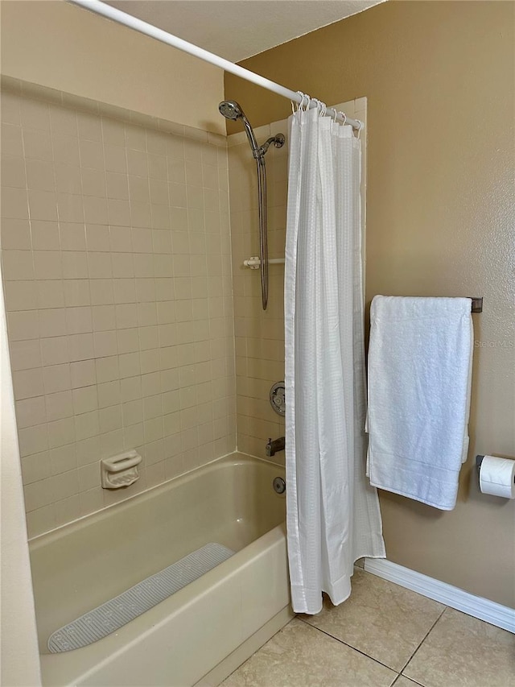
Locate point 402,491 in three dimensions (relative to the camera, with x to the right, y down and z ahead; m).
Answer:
(0.56, 0.57, 1.85)

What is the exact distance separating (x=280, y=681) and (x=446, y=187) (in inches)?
71.2

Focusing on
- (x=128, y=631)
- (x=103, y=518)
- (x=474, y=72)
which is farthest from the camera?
(x=103, y=518)

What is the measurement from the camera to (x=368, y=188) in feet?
6.43

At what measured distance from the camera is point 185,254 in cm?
228

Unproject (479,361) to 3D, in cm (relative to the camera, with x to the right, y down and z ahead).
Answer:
(81, 6, 176)

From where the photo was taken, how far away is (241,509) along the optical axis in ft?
8.17

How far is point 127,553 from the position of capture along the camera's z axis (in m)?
2.05

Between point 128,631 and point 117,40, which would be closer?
point 128,631

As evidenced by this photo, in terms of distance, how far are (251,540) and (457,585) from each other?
944 millimetres

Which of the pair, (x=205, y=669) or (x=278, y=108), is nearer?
(x=205, y=669)

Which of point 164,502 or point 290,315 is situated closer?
point 290,315

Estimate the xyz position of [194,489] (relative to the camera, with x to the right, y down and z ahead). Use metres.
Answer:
(-0.31, 0.71, 2.34)

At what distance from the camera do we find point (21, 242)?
1.72 meters

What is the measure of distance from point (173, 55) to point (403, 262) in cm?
137

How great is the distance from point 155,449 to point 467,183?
169 centimetres

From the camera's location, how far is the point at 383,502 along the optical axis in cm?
209

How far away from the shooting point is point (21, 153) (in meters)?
1.70

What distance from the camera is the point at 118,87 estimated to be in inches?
77.3

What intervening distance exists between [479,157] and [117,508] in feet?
6.39

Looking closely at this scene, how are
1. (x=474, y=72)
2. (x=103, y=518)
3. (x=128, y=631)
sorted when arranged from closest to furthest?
1. (x=128, y=631)
2. (x=474, y=72)
3. (x=103, y=518)

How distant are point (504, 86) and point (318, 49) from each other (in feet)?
2.63

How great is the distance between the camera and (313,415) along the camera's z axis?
1.69 metres
